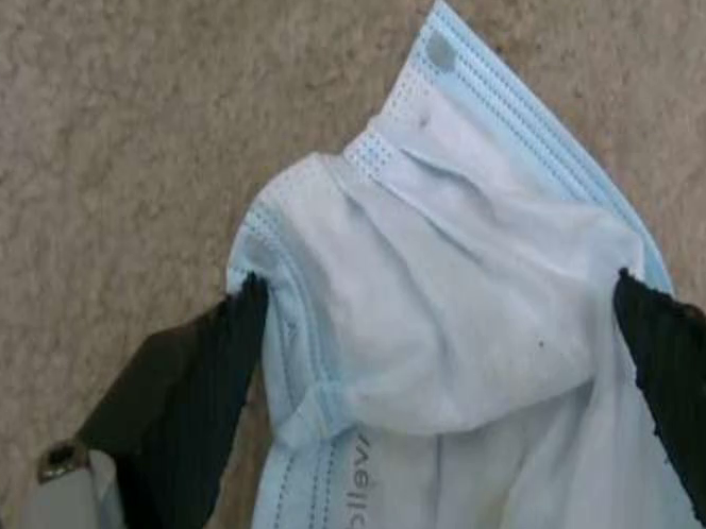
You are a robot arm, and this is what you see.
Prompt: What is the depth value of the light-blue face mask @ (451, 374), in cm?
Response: 12.8 cm

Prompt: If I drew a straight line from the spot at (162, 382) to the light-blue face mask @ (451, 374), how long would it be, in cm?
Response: 6.8 cm

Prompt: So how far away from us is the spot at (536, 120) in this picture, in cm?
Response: 14.1 cm

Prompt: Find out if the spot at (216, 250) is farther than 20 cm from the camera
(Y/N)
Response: N

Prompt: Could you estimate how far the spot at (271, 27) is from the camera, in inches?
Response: 5.4 in

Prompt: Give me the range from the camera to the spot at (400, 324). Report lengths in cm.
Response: 12.9 cm

